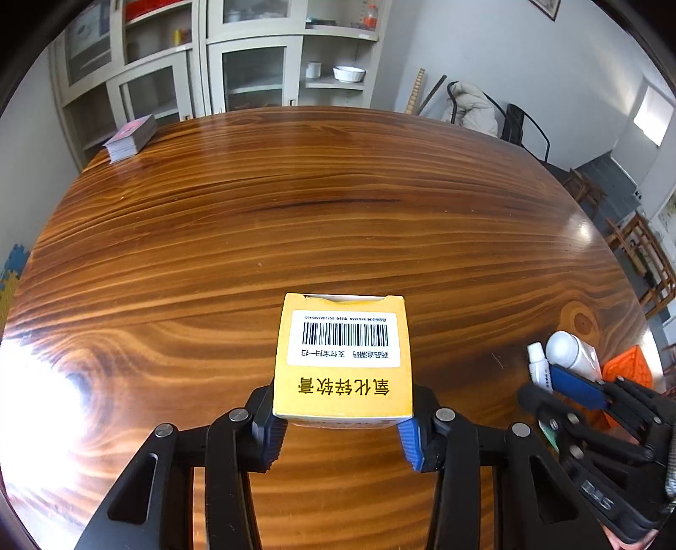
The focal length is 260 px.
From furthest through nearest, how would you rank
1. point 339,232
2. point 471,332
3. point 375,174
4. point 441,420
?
point 375,174, point 339,232, point 471,332, point 441,420

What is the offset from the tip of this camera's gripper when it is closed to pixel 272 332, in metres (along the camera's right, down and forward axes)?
(-0.039, -0.014, 0.014)

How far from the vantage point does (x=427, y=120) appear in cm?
38.2

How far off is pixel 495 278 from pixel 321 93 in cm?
139.9

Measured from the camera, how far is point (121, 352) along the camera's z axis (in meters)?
0.120

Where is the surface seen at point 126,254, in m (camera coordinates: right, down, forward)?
(-0.177, -0.035, 0.158)

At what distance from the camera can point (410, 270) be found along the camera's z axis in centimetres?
18.0

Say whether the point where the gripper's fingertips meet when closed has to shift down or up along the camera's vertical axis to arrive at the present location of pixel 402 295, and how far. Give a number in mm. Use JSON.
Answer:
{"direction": "up", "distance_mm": 36}

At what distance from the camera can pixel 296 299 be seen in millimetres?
94

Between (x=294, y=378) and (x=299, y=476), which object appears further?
(x=299, y=476)

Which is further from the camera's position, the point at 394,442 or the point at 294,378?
the point at 394,442

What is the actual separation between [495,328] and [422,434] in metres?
0.125

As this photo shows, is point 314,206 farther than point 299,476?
Yes

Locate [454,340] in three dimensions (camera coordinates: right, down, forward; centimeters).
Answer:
(7.3, 2.8, 15.5)

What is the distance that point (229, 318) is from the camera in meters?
0.145

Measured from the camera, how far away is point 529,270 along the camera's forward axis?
8.01 inches

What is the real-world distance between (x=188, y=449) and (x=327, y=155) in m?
0.279

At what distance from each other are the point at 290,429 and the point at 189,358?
70 millimetres

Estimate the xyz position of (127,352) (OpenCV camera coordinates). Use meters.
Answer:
(-0.136, 0.036, 0.121)

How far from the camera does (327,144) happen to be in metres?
0.268

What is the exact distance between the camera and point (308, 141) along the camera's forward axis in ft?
0.880

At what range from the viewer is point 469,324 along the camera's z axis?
163 mm

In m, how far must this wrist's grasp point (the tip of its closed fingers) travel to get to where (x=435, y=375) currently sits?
0.059

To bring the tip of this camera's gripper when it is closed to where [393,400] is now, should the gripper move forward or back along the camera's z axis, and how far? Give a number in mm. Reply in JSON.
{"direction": "back", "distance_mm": 50}

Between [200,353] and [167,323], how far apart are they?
33 mm

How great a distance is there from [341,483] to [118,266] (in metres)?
0.220

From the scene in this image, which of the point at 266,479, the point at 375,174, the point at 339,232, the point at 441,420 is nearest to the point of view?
the point at 441,420
